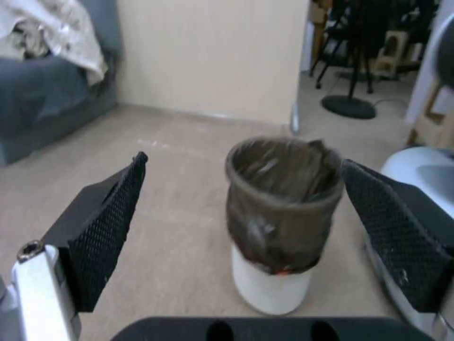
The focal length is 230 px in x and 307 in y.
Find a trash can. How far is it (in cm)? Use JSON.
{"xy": [286, 188], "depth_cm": 62.6}
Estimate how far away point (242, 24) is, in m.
1.313
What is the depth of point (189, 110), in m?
1.518
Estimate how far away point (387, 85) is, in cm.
256.2
